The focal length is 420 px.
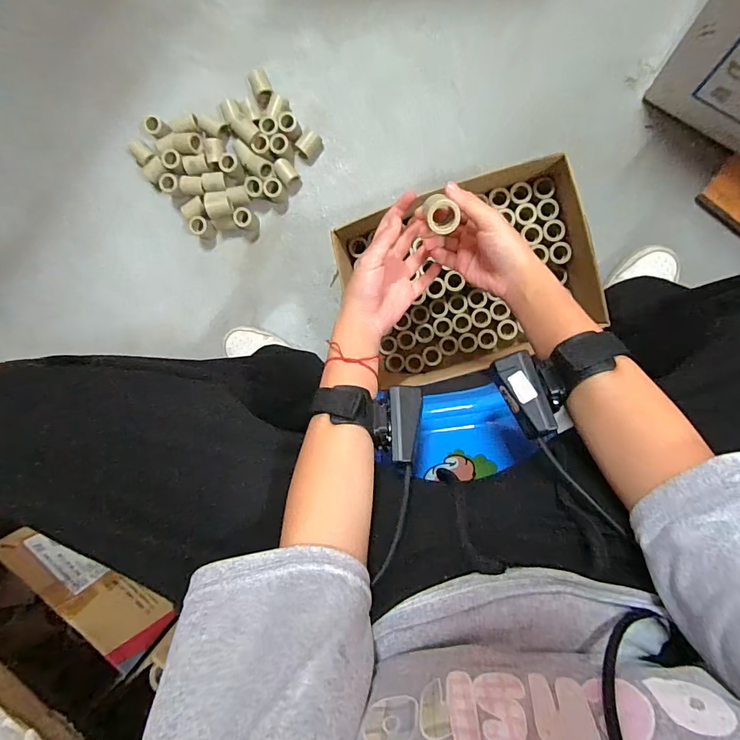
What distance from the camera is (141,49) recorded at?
0.674 meters

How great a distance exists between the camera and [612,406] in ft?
0.941

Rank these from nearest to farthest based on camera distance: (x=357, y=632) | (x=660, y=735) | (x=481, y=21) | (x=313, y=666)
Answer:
(x=660, y=735) → (x=313, y=666) → (x=357, y=632) → (x=481, y=21)

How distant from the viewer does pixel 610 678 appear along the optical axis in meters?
0.193

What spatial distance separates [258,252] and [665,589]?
645mm

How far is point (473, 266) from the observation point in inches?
15.76

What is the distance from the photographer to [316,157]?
25.35 inches

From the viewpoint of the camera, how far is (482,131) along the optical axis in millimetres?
623

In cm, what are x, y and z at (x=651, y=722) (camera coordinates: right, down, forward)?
(11.9, 14.8, 17.2)

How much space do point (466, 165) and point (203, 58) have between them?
444mm

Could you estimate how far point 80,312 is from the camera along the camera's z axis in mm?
720

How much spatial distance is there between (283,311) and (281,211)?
15.6cm

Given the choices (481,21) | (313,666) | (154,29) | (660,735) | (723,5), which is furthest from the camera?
(154,29)

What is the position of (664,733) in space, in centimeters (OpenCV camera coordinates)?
(12.1, 14.9, 16.8)

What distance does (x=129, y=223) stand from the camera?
2.291ft

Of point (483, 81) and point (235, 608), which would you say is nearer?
point (235, 608)

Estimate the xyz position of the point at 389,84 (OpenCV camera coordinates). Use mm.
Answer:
(31, -424, 617)

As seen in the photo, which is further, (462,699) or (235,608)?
(235,608)

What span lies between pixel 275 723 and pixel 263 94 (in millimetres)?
728

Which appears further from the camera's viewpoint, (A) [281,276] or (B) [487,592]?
(A) [281,276]

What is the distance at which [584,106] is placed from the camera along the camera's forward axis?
595mm

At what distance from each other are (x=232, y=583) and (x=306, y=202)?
0.553 metres

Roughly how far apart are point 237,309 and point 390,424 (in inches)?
16.79
